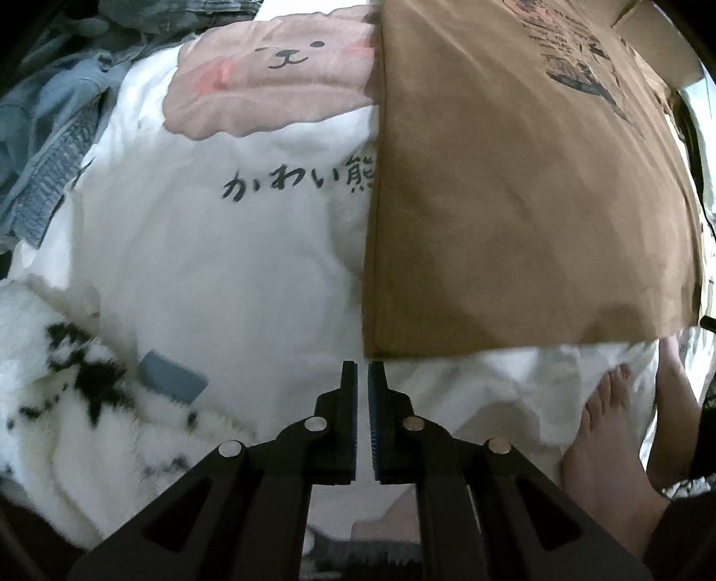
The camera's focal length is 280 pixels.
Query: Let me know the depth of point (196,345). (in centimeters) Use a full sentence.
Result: In this image, the depth of point (196,345) is roughly 13.3 centimetres.
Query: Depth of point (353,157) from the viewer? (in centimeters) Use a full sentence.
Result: From the viewpoint of this photo, point (353,157) is 15.0 centimetres away.
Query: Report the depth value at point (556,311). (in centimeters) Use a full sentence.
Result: Looking through the camera, point (556,311) is about 16.0 centimetres away.
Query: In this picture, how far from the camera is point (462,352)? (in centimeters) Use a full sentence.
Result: From the lens, point (462,352) is about 15.0 centimetres away.
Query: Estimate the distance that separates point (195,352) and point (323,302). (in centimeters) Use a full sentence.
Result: Measured in 3D, the distance from point (195,352) to point (323,302) is 7.8 centimetres.
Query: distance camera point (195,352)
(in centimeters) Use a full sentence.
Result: From where the picture was taken, point (195,352) is about 13.3 centimetres away.
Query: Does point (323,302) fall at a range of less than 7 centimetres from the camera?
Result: no
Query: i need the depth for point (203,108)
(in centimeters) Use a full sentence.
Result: Point (203,108) appears at a camera distance of 12.8 centimetres.
